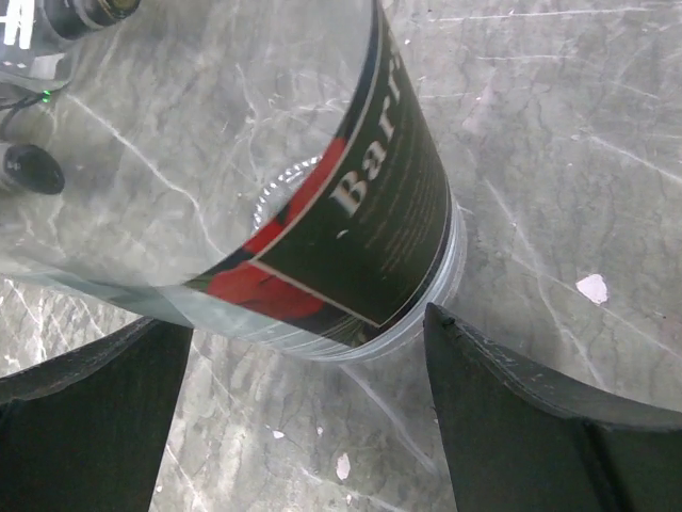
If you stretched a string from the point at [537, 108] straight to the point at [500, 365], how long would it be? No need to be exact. 0.13 metres
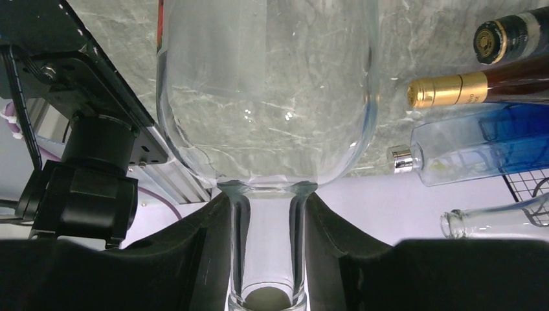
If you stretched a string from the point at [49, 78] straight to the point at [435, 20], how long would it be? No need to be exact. 0.36 metres
